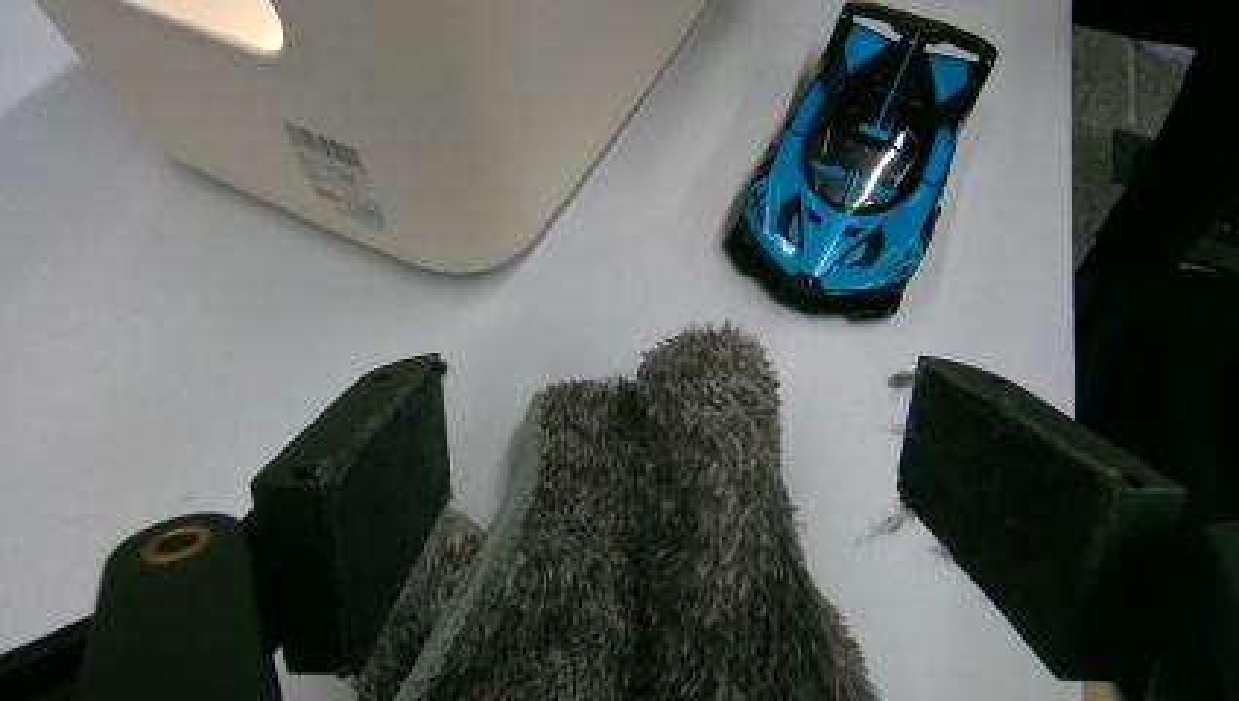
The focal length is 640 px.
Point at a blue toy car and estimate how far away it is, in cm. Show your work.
Position in the image: (831, 229)
Endpoints: (785, 127), (939, 195)
Size in the image = sqrt((939 - 785)^2 + (195 - 127)^2) = 168 px
Physical size ≈ 6.4 cm
Depth = focal length * physical size / size in the image = 640 * 6.4 / 168 = 24.4 cm
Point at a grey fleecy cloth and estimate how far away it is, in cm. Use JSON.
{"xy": [635, 594], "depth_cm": 14.8}
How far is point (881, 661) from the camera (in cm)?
17.5
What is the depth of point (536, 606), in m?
0.132
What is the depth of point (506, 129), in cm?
17.5
